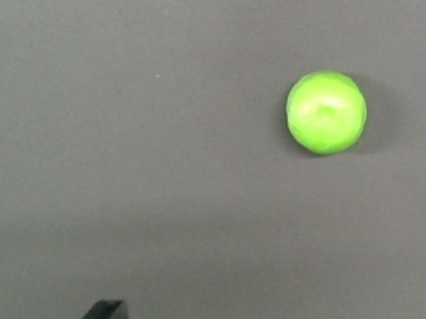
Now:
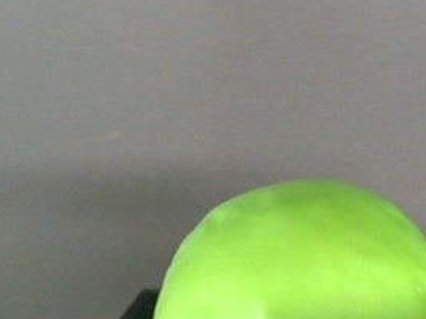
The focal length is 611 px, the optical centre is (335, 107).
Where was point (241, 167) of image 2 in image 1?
[246, 93]
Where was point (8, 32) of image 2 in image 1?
[83, 6]
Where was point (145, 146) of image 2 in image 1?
[179, 82]
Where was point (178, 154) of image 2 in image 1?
[202, 86]
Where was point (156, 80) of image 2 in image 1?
[185, 35]
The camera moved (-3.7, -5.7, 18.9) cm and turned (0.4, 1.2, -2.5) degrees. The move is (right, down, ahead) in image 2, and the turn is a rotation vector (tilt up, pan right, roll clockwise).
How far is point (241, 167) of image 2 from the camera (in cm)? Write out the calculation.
Same point in image 1: (246, 93)
Lens distortion: small
Corrected for the turn = (246, 93) rotated by (-0.4, -1.2, 2.5) degrees = (234, 93)
Disparity in y = 93 - 167 = -74 px
Pixels from centre = 93 - 107 = -14 px
Depth = (focal length · move down - pixels from centre · move ahead) / disparity = (611 · (-5.7) - (-14) · 18.9) / (-74) = (-3482.7 - (-264.6)) / (-74) = -3218.1 / (-74) = 43.5 cm
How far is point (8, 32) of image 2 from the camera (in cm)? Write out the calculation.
Same point in image 1: (83, 6)
Lens distortion: small
Corrected for the turn = (83, 6) rotated by (-0.4, -1.2, 2.5) degrees = (73, -2)
Disparity in x = 73 - 8 = 65 px
Pixels from centre = 73 - 335 = -262 px
Depth = (focal length · move right - pixels from centre · move ahead) / disparity = (611 · (-3.7) - (-262) · 18.9) / 65 = (-2260.7 - (-4951.8)) / 65 = 2691.1 / 65 = 41.4 cm
